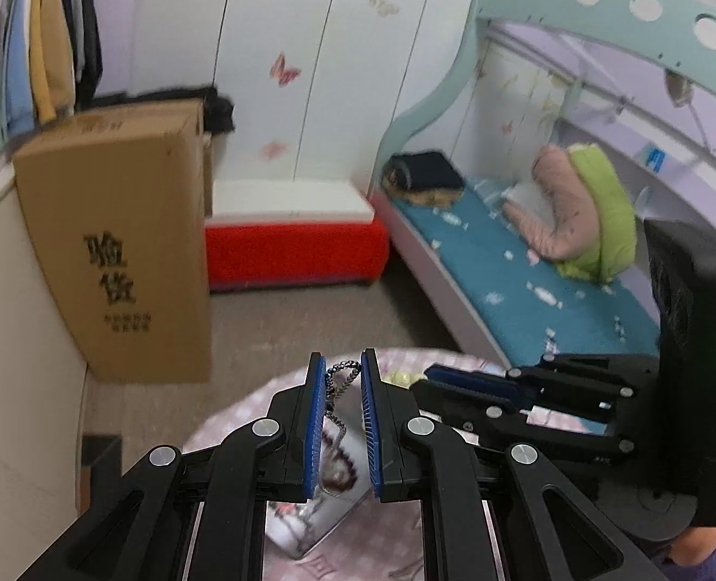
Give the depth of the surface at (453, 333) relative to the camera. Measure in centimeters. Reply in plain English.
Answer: Looks like 109.3 centimeters.
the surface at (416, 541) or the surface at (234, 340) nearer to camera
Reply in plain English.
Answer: The nearer one is the surface at (416, 541).
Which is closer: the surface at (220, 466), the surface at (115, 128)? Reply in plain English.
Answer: The nearer one is the surface at (220, 466).
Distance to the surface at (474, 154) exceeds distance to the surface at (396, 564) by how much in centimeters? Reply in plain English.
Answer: The surface at (474, 154) is 142.7 centimeters farther back.
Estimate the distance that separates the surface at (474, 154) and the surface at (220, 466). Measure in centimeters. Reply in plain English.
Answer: Just about 189.0 centimeters.
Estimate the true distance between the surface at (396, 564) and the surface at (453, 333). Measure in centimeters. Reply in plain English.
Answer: Around 92.6 centimeters.
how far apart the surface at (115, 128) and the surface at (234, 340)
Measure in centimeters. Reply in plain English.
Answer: Best guess: 87.6 centimeters.
